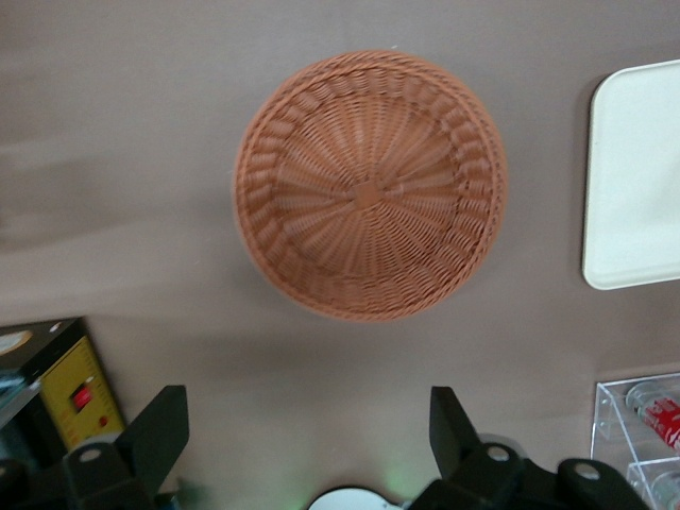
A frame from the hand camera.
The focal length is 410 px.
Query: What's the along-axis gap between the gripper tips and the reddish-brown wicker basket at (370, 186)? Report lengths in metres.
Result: 0.330 metres
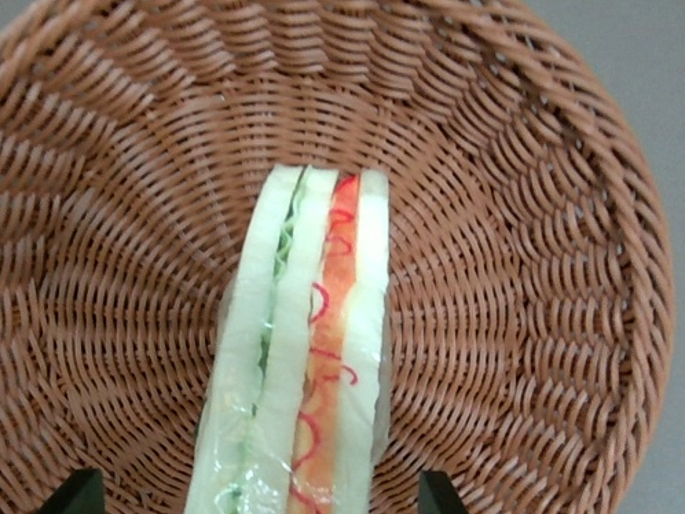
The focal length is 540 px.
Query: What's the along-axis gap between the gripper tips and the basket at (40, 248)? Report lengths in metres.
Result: 0.084 metres
